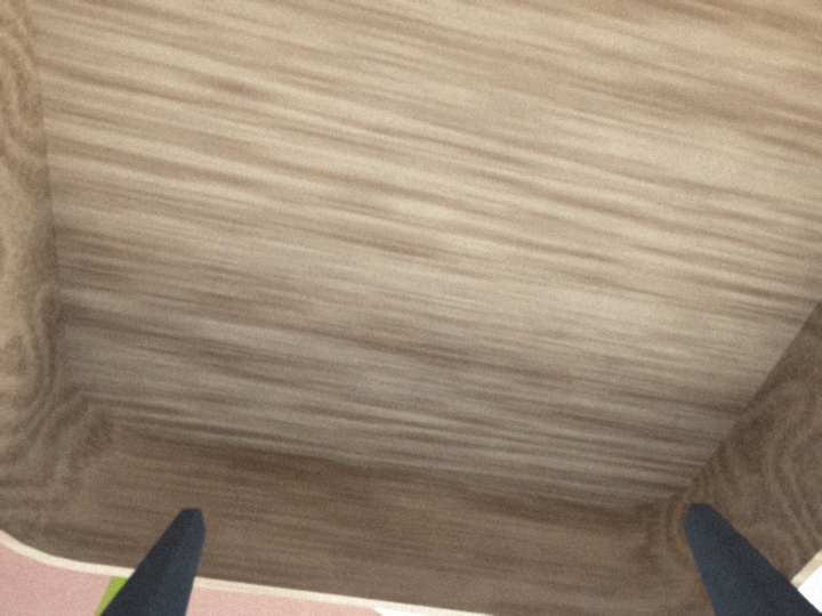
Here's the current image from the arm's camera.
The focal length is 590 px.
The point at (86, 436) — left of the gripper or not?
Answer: yes
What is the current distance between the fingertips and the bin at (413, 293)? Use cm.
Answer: 7.9 centimetres
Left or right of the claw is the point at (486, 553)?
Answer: right
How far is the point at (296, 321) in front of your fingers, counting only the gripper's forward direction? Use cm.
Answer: 8.0 centimetres
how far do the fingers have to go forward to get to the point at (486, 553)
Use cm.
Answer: 5.0 centimetres
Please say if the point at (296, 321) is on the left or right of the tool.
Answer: left
